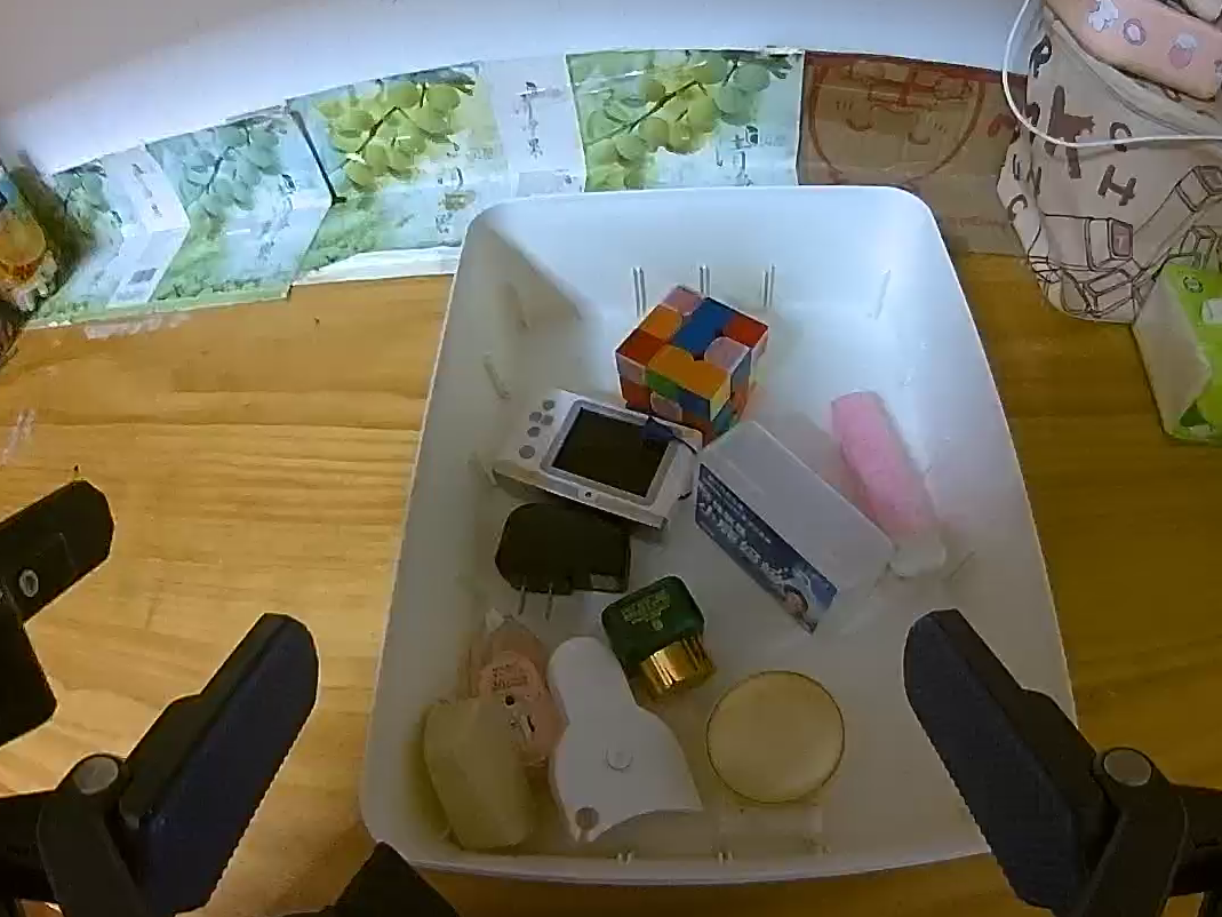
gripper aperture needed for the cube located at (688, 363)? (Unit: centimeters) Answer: 6 cm
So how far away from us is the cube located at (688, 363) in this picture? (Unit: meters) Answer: 0.31 m
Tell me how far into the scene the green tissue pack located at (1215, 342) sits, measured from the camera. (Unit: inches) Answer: 11 in
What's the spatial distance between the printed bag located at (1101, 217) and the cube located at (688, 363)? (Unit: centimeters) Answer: 25 cm
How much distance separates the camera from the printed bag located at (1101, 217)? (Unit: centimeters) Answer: 30 cm
